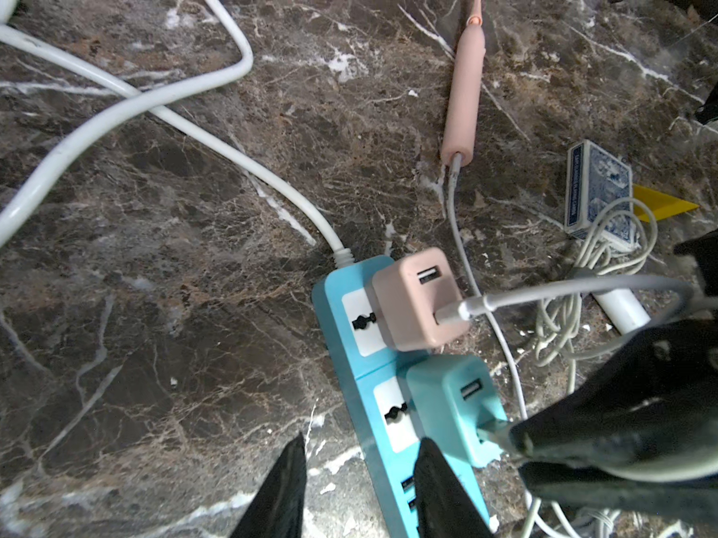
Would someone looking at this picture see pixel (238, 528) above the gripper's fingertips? no
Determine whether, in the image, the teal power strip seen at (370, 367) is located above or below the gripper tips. above
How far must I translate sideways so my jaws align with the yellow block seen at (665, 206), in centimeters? 30.7 cm to the right
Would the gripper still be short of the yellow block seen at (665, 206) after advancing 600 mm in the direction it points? no
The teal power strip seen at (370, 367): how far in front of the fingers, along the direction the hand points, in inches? approx. 2.7 in
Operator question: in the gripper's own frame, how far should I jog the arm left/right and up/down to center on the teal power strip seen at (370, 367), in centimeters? 0.8 cm to the right, then 3.2 cm down
